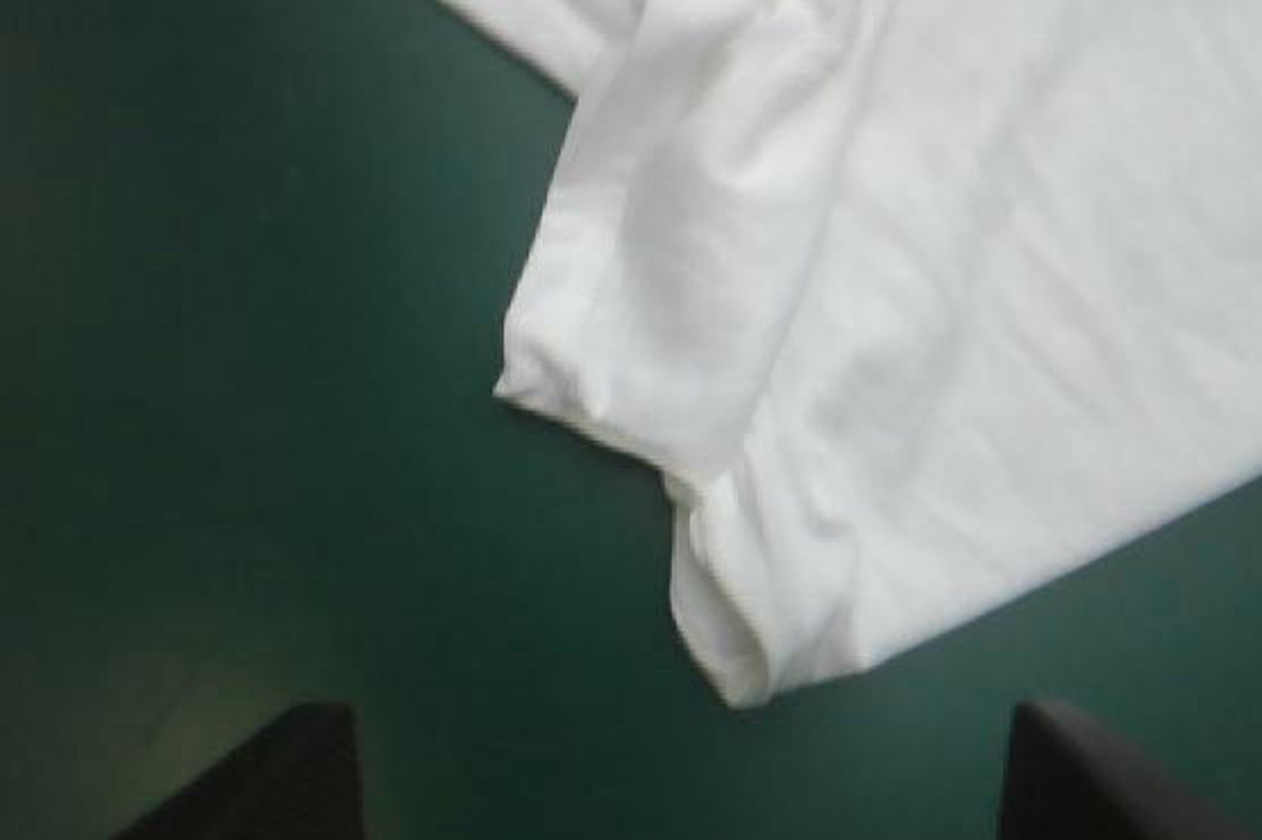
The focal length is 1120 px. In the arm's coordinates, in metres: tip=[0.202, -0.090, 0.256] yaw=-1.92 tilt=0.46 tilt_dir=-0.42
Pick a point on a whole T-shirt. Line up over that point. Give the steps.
Whole T-shirt: pixel (945, 287)
Going straight down, the gripper lands at: (667, 672)
Gap right in the picture ≈ 0.074 m
Gap up in the picture ≈ 0.098 m
Picture right, in the arm's axes = (cos(yaw), sin(yaw)) = (cos(-1.92), sin(-1.92)) = (-0.342, -0.940)
Picture up, in the arm's axes = (-sin(yaw), cos(yaw)) = (0.940, -0.342)
Move = gap right × picture right + gap up × picture up = 0.074 × (-0.342, -0.940) + 0.098 × (0.940, -0.342) = (0.067, -0.103) m
New position = tip + move = (0.202, -0.090) + (0.067, -0.103) = (0.269, -0.193) m
Distance to move = √(0.067² + (-0.103)²) = 0.123 m
Lined up before moving (within 0.02 m)? 0.123 ≥ 0.02, so no
